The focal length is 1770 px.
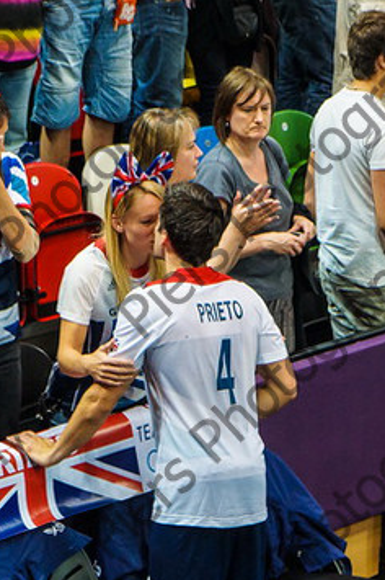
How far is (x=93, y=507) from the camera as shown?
19.6 ft

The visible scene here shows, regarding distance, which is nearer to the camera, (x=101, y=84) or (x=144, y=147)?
(x=144, y=147)

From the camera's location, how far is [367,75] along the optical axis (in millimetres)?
6900

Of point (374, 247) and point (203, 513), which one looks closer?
point (203, 513)

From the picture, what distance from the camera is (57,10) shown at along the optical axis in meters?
8.21

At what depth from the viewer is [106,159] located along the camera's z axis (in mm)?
8080

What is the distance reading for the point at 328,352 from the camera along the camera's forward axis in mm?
6834

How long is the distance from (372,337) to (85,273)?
153cm

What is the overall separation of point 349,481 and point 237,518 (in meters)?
1.53

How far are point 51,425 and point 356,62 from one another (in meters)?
1.89

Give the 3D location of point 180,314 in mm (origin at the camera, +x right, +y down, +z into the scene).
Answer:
(-37, 74, 5359)

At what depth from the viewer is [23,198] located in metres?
6.17

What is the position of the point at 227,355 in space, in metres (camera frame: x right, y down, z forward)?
(0.11, 0.20, 5.43)

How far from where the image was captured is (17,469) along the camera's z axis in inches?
227

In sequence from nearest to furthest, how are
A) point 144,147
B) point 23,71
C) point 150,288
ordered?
point 150,288 → point 144,147 → point 23,71

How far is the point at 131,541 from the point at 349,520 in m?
1.24

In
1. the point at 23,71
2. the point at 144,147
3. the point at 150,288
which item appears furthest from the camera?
the point at 23,71

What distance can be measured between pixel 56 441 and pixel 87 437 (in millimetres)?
140

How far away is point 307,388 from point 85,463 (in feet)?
3.60

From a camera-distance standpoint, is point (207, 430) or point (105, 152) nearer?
point (207, 430)

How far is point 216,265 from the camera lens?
631 cm

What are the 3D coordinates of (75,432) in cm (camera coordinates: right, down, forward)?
(-37, 45, 565)

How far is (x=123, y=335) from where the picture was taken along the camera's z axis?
5.42 metres
